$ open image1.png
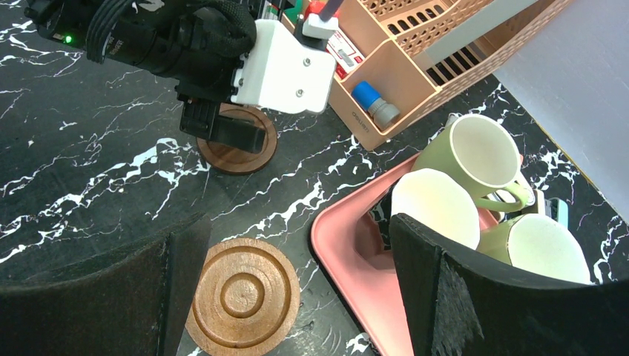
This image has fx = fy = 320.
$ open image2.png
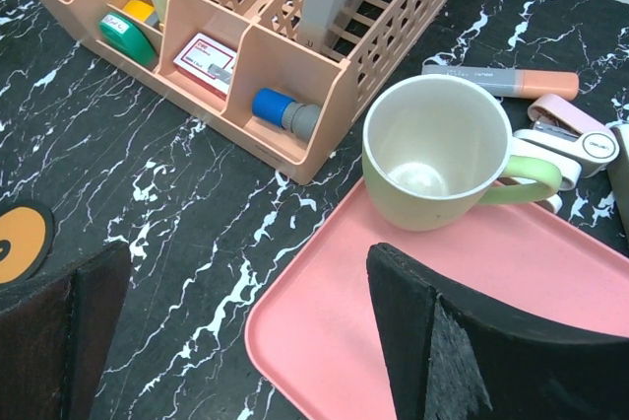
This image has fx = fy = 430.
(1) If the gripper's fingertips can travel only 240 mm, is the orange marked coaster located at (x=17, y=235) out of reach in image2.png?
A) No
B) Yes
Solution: B
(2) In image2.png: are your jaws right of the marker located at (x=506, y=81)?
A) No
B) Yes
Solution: A
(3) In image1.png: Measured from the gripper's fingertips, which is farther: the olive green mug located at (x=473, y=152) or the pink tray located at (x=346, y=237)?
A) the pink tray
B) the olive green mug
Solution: B
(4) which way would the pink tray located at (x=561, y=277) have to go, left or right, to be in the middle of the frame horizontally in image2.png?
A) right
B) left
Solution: B
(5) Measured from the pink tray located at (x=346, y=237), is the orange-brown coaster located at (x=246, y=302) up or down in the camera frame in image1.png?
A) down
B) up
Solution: A
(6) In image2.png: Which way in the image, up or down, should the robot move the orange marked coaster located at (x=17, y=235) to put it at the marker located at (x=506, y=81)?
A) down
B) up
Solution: B
